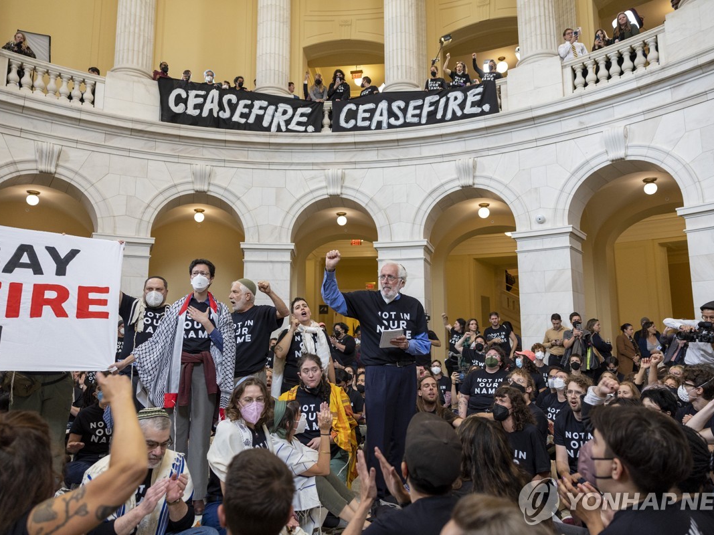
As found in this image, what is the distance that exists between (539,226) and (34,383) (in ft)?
32.8

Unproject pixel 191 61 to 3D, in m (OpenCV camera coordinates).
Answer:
(-5.07, -6.31, 17.92)

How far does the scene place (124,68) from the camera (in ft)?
45.4

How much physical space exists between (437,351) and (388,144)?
5558mm

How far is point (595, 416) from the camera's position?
2.57m

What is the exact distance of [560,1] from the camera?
53.0 ft

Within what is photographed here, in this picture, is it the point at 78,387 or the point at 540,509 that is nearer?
the point at 540,509

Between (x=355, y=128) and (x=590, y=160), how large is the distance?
551 centimetres

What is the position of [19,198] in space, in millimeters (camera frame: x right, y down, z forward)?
(-8419, -1713, 14614)

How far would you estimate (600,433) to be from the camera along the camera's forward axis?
2.47 m

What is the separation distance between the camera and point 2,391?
6278 mm

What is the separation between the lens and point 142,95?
13.7 metres

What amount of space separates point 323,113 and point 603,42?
22.1 ft

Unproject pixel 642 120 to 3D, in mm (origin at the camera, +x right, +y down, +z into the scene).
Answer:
(5668, -2927, 11549)

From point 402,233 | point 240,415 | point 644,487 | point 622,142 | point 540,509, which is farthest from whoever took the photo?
point 402,233

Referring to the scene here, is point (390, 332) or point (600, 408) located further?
point (390, 332)

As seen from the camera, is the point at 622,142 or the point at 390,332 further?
the point at 622,142

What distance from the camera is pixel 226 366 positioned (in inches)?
204

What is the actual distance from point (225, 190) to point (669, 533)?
1296 centimetres

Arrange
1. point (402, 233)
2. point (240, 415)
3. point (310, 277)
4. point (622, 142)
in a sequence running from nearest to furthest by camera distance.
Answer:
point (240, 415), point (622, 142), point (402, 233), point (310, 277)

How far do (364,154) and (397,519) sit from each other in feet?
41.0

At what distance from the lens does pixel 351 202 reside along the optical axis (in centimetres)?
1447

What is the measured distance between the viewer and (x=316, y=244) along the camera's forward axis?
1788cm
